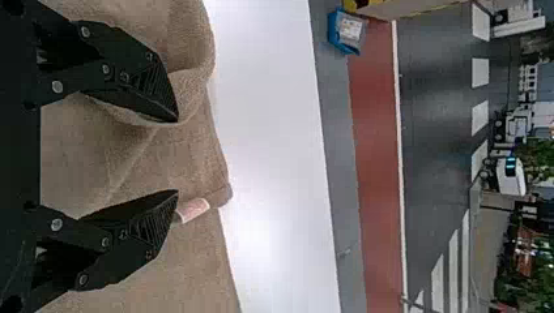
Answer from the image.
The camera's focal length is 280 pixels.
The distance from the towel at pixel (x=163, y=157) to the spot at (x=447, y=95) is 475 centimetres.
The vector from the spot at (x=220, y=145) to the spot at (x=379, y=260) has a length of 278 centimetres.
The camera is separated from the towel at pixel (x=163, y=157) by 24 centimetres.
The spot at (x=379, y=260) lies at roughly 267 centimetres from the camera.
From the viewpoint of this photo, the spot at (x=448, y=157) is 429 centimetres away.
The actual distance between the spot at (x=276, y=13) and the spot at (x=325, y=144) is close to 162 centimetres.
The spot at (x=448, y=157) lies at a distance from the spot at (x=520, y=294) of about 639 centimetres.
